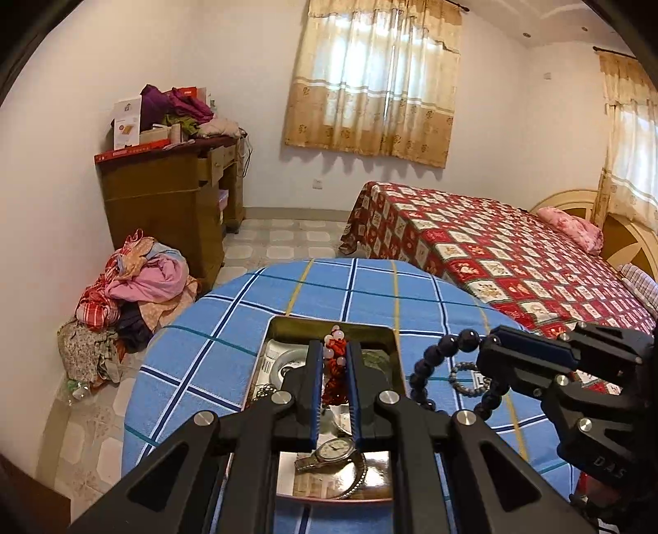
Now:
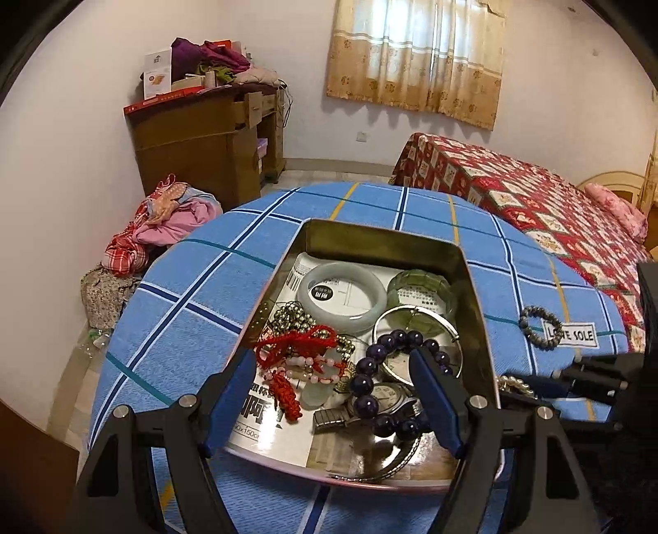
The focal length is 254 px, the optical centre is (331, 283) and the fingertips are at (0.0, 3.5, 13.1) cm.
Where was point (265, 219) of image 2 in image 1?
[237, 307]
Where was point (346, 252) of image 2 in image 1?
[304, 335]
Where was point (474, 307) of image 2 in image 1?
[401, 379]
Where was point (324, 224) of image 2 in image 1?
[286, 319]
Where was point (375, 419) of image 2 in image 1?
[336, 462]
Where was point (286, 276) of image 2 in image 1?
[261, 361]
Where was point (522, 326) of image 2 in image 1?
[451, 380]
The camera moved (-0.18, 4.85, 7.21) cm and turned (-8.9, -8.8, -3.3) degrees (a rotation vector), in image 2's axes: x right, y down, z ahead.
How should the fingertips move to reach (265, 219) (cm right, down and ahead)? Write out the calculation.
Same point in image 1: (237, 307)
Lens distortion: too large to triangulate
Estimated depth ≈ 28.8 cm
Right of the camera ≈ -7.9 cm
Down from the camera ≈ -7.6 cm
Offset = (right, down, depth) − fingertips = (-7.9, -7.6, 28.8) − (0.0, 3.5, 13.1) = (-7.9, -11.1, 15.7) cm
If I closed now, would that point be between the fingertips? no
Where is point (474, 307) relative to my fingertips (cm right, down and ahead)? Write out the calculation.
Same point in image 1: (401, 379)
Lens distortion: too large to triangulate
Estimated depth ≈ 16.3 cm
Right of the camera ≈ 10.4 cm
Down from the camera ≈ 1.7 cm
Offset = (right, down, depth) − fingertips = (10.4, 1.7, 16.3) − (0.0, 3.5, 13.1) = (10.4, -1.8, 3.2) cm
If I closed now, would that point be between the fingertips? no
